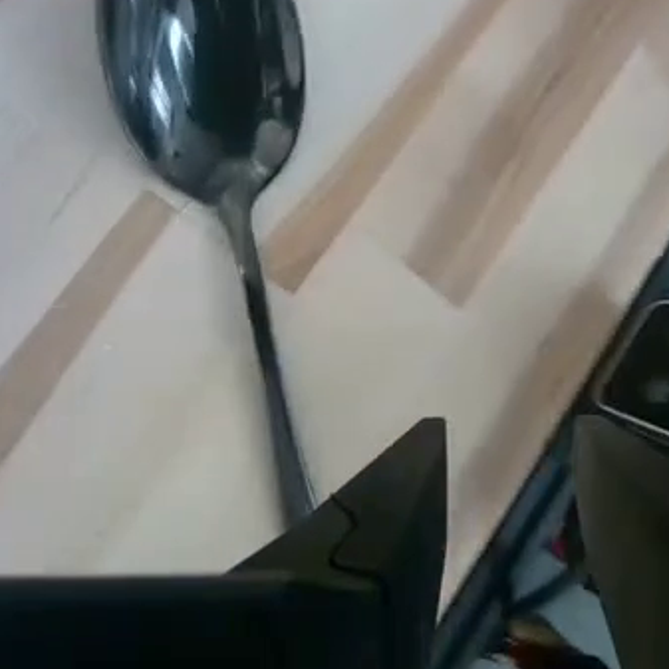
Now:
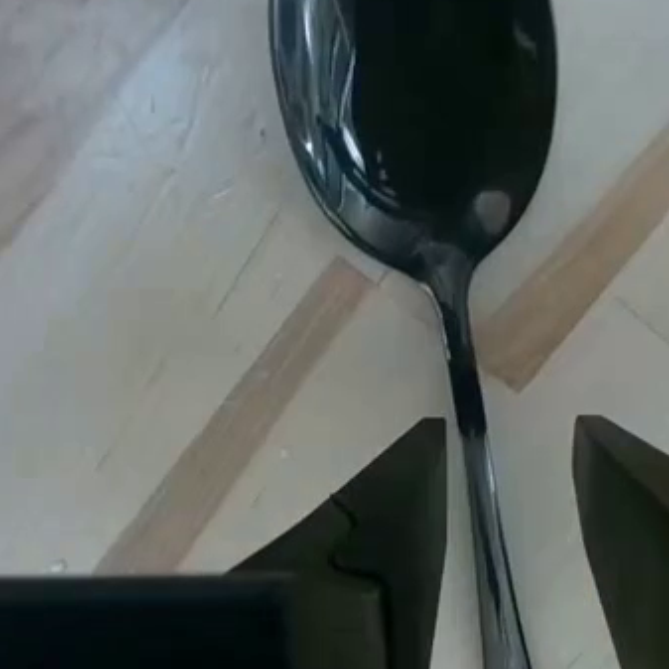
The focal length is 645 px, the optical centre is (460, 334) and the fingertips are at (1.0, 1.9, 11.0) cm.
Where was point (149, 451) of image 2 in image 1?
out of view
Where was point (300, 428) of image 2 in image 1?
[122, 327]
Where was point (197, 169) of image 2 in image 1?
[25, 115]
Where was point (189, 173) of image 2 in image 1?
[17, 114]
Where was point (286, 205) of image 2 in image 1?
[101, 148]
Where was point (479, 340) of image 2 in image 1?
[260, 256]
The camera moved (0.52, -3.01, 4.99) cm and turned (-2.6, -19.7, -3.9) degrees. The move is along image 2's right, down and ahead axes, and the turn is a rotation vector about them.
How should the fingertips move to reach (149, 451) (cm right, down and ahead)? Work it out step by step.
Same point in image 1: out of view, so can't triangulate
Estimated depth ≈ 11.5 cm
Right of the camera = (x − centre x) × depth ÷ focal length = (149 − 460) × 11.5 ÷ 645 = -5.5 cm
Down from the camera = (y − centre y) × depth ÷ focal length = (451 − 334) × 11.5 ÷ 645 = 2.1 cm
Offset = (right, down, depth) − fingertips = (-5.5, 2.1, 11.5) − (1.0, 1.9, 11.0) = (-6.5, 0.2, 0.5) cm
Between the fingers? no
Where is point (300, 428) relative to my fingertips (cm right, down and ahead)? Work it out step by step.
Same point in image 1: (122, 327)
Lens distortion: small
Corrected for the turn = (122, 327) rotated by (2.6, 19.7, 3.9) degrees = (371, 286)
Shift in y = 286 − 428 = -142 px
Pixels from centre = 286 − 334 = -48 px
Depth = (focal length × move down − pixels from centre × move ahead) ÷ shift = (645 × (-3.01) − (-48) × 4.99) ÷ (-142) = (-1941.45 − (-239.52)) ÷ (-142) = -1701.93 ÷ (-142) = 12.0 cm
Right of the camera = (x − centre x) × depth ÷ focal length = (300 − 460) × 12.0 ÷ 645 = -3.0 cm
Down from the camera = (y − centre y) × depth ÷ focal length = (428 − 334) × 12.0 ÷ 645 = 1.7 cm
Offset = (right, down, depth) − fingertips = (-3.0, 1.7, 12.0) − (1.0, 1.9, 11.0) = (-4.0, -0.2, 1.0) cm
Between the fingers? maybe
